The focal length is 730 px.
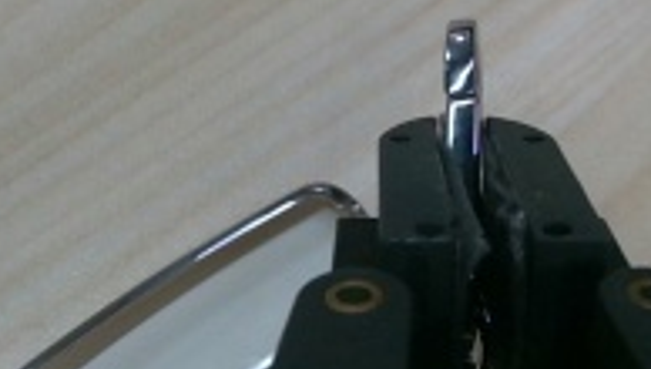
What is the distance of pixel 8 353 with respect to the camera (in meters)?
0.133

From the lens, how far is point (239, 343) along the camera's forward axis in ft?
0.434

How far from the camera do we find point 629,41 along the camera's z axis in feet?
0.476

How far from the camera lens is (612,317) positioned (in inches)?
2.65

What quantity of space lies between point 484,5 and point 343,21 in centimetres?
3.0

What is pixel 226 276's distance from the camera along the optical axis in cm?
13.5

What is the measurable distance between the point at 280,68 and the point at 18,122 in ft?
0.166

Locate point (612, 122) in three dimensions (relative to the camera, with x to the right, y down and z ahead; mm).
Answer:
(58, -12, 140)

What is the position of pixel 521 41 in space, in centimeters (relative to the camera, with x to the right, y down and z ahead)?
(4.1, -3.0, 14.6)

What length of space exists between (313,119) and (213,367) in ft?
0.160

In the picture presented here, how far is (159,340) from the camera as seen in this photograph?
133 millimetres

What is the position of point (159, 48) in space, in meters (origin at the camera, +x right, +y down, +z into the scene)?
(-0.033, -0.027, 0.148)

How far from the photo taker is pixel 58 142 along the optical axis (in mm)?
143

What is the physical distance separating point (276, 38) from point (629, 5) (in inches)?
2.96

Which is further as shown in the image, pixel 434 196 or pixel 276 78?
pixel 276 78

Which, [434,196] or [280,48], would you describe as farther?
[280,48]

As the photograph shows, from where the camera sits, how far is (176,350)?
5.21 inches

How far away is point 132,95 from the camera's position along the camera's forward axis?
5.72 inches

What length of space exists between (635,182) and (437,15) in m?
0.052

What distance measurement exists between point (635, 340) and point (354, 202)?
0.078 metres
